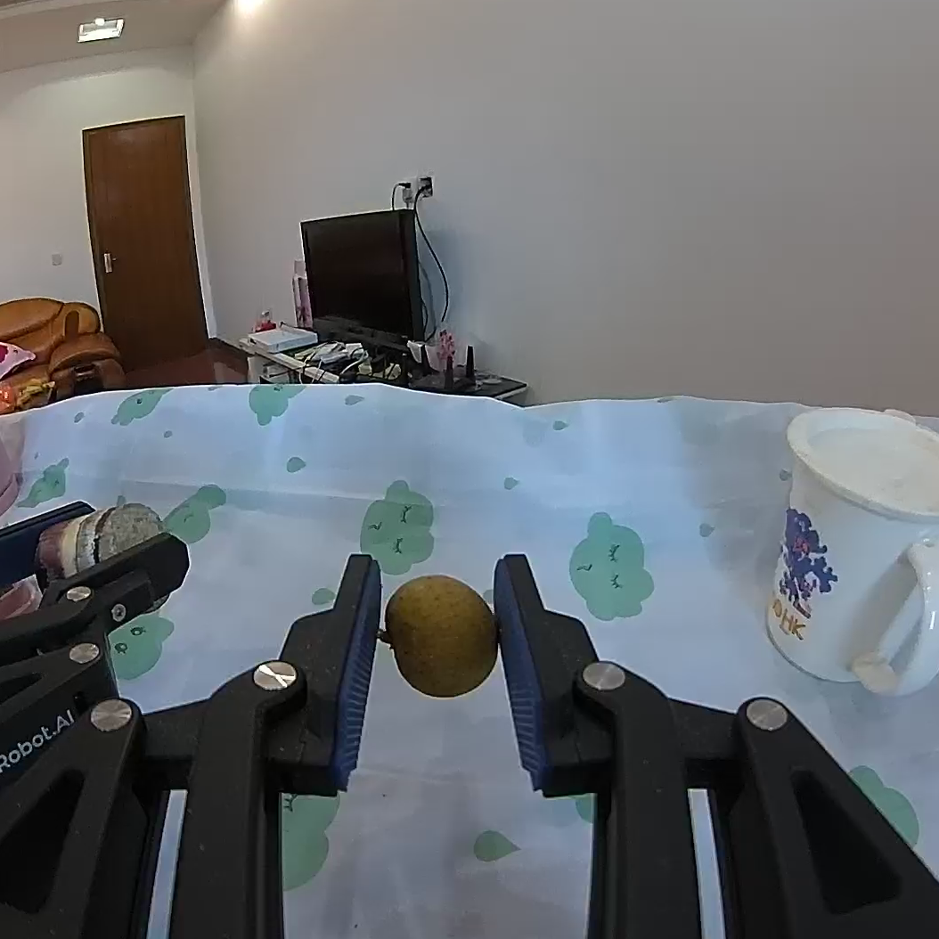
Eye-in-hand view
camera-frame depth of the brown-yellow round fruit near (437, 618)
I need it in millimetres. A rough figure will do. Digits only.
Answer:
106
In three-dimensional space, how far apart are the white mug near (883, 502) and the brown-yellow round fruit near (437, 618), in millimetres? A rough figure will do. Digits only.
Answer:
158
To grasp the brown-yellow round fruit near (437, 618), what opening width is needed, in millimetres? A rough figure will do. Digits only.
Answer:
22
